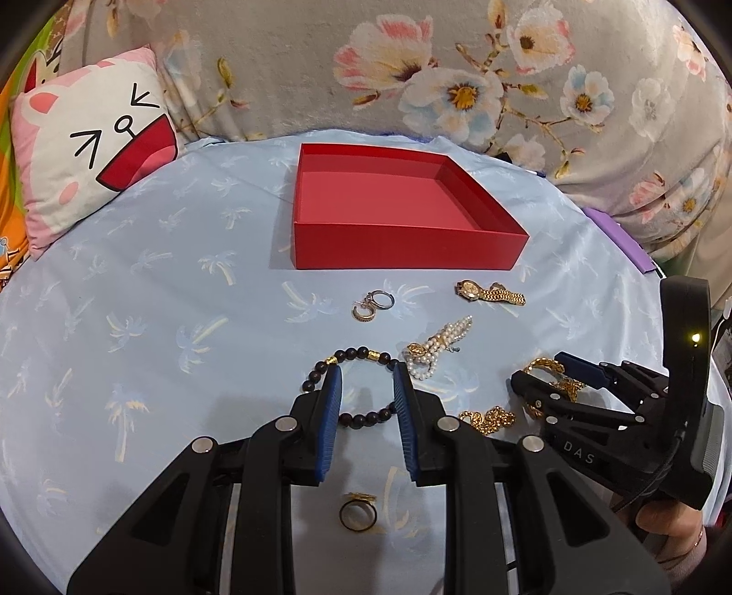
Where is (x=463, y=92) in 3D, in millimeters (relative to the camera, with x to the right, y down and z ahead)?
(196, -414, 434)

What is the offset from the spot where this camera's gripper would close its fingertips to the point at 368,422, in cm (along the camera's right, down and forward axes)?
(0.2, 4.1, 2.7)

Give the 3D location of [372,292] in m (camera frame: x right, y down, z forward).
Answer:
(0.005, -0.004, 0.242)

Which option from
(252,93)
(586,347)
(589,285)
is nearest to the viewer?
(586,347)

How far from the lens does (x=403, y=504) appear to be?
126 millimetres

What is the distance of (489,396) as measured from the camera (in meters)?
0.182

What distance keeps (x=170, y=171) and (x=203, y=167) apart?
67mm

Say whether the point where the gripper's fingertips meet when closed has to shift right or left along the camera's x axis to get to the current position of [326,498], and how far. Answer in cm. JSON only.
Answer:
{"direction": "left", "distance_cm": 2.1}

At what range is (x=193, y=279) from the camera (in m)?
0.221

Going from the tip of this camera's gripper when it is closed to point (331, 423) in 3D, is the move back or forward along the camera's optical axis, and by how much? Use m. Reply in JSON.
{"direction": "back", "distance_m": 0.046}

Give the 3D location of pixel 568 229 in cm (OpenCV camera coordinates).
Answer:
(39.3, -13.1, 43.3)

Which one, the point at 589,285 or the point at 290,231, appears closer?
the point at 290,231

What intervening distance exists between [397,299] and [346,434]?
0.406 feet

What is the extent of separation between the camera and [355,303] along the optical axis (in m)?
0.229

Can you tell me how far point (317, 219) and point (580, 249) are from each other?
1.425 feet

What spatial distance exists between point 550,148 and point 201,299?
757 millimetres

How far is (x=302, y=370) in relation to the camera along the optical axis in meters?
0.180

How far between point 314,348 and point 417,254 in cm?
13.1

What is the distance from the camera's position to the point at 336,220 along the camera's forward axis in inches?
12.43

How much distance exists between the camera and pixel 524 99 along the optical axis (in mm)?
423

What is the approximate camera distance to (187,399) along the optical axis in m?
0.148

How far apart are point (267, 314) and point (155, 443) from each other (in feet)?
0.424

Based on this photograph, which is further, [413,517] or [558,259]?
[558,259]

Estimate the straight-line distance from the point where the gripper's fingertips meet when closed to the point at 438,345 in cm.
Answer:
8.3

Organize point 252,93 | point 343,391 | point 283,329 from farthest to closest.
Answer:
point 252,93, point 283,329, point 343,391

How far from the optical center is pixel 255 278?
0.235 metres

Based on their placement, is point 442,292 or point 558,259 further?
point 558,259
